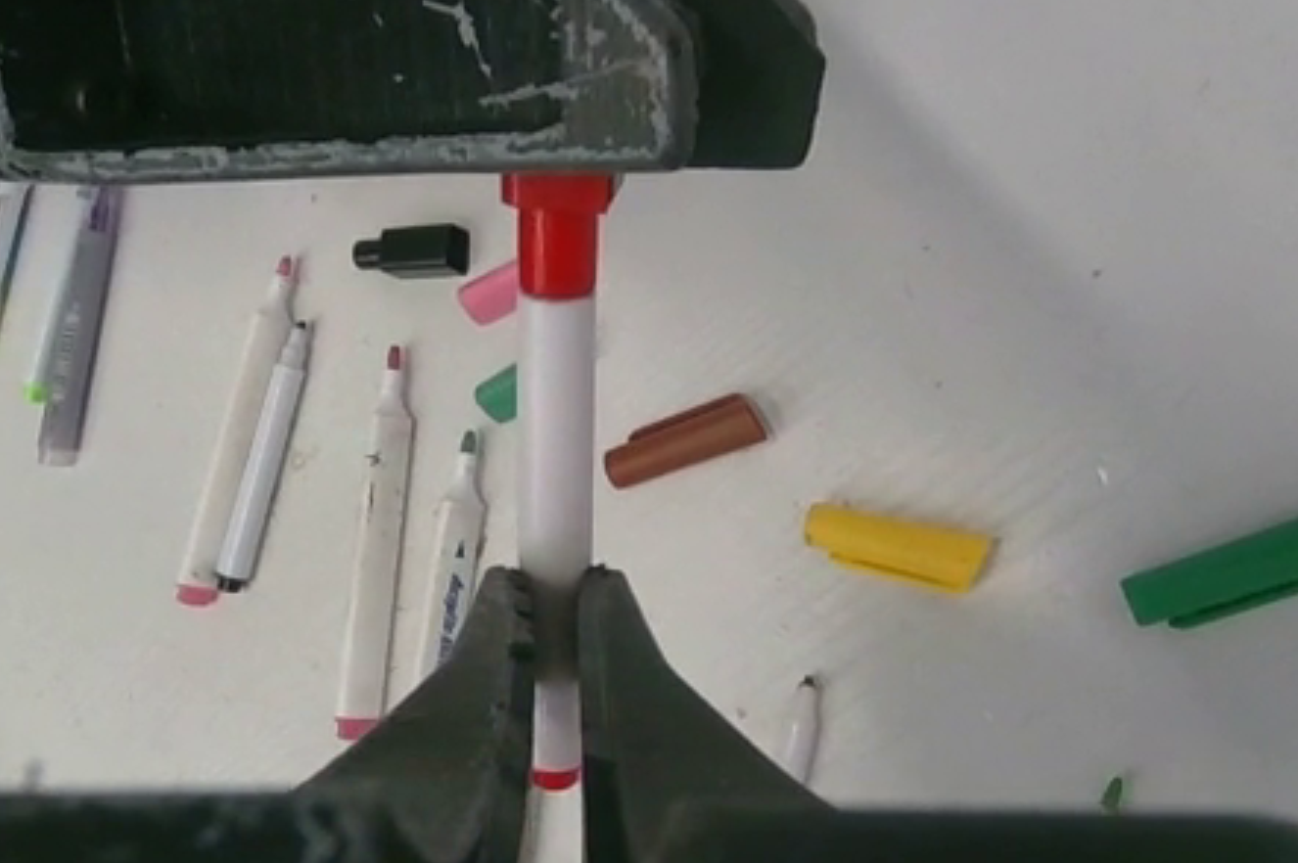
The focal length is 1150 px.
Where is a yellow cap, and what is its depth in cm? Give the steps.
Location: (938, 556)
Edge pixels: (806, 531), (982, 566)
Size in pixels = sqrt((982 - 806)^2 + (566 - 531)^2) = 179 px
True size ≈ 4.0 cm
Distance = focal length * true size / size in pixels = 1150 * 4.0 / 179 = 25.7 cm
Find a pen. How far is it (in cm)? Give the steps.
Location: (265, 336)
Edge pixels: (191, 606), (287, 258)
Size in pixels = sqrt((287 - 191)^2 + (606 - 258)^2) = 361 px
True size ≈ 11.1 cm
Distance = focal length * true size / size in pixels = 1150 * 11.1 / 361 = 35.4 cm
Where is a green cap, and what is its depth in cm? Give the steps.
Location: (1290, 556)
Edge pixels: (1224, 543), (1247, 609)
Size in pixels = sqrt((1247 - 1224)^2 + (609 - 543)^2) = 70 px
True size ≈ 1.4 cm
Distance = focal length * true size / size in pixels = 1150 * 1.4 / 70 = 23.0 cm
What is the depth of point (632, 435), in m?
0.30
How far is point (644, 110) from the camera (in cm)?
10.2
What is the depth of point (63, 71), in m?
0.13
